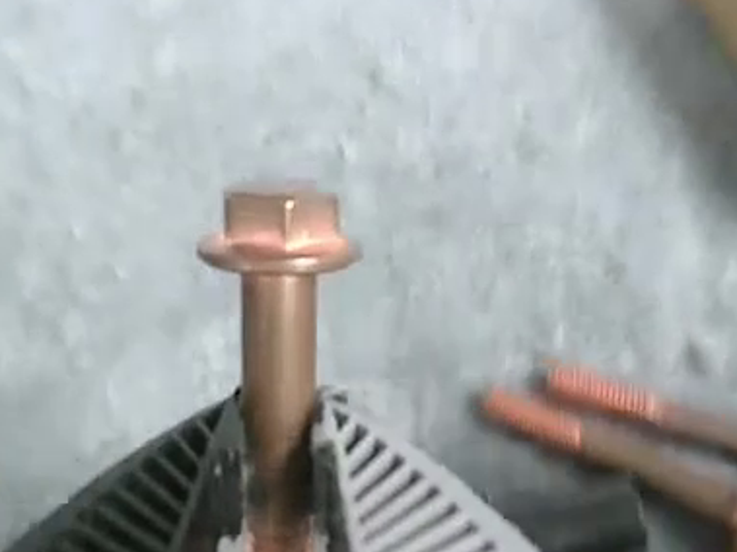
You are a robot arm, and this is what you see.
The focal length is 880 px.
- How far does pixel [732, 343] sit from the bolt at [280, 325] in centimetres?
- Estimated: 16.7 centimeters.
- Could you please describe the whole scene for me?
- A gripper with ribbed, slotted fingers holds a copper-colored flanged hex bolt upright, with its head at the top. Two more copper-toned rods with threaded ends lie to the right on a mottled gray surface. The rods look a little blurry, and there is a dark shadow toward the upper right.
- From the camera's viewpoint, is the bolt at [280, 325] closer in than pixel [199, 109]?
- Yes
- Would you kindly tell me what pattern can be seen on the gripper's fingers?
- They have a row of slanted, parallel ribs with slots between them.
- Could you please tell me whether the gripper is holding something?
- Yes, it is.
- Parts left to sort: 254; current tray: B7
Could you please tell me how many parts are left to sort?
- 254 parts
